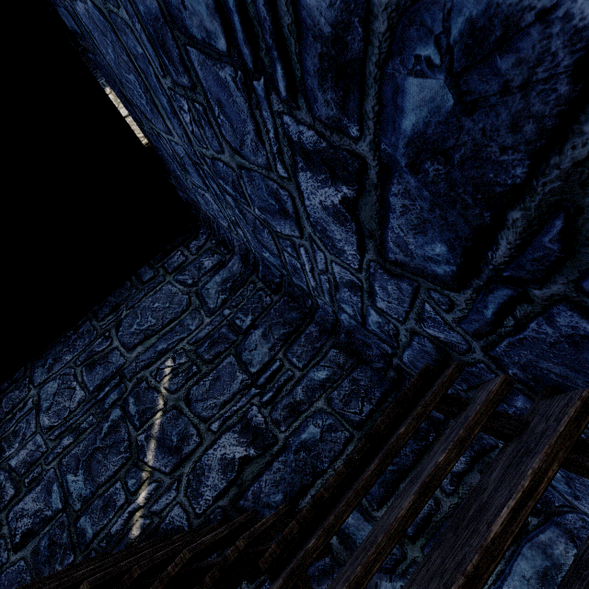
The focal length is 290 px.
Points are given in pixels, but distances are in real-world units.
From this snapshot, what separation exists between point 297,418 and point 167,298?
2993 mm

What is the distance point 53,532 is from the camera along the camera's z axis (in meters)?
3.76

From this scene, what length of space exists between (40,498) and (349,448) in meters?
4.23

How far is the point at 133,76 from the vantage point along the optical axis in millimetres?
2836

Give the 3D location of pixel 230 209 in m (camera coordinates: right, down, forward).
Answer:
(-0.82, -1.09, 3.76)

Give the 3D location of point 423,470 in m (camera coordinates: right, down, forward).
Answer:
(0.68, 0.92, 1.54)

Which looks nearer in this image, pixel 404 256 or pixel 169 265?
pixel 404 256

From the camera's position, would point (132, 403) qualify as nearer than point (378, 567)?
No

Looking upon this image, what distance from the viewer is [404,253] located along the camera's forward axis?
168cm

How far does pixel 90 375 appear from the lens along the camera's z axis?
4.70 meters

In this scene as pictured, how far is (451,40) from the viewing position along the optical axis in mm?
801

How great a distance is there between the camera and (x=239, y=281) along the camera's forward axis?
4965 millimetres

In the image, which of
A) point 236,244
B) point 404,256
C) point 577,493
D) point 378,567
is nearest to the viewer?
point 378,567

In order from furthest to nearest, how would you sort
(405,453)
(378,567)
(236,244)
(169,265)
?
(169,265)
(236,244)
(405,453)
(378,567)

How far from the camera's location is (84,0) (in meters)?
2.39

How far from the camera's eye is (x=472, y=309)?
1.59 metres

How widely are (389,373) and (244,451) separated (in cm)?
209

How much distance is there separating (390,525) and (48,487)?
491 centimetres

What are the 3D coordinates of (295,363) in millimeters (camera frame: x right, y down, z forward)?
(19, 976, 4137)

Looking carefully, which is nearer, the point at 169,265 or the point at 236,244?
the point at 236,244

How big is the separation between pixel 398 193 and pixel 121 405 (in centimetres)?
477

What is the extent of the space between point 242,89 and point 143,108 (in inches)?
94.7

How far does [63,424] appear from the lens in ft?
14.5
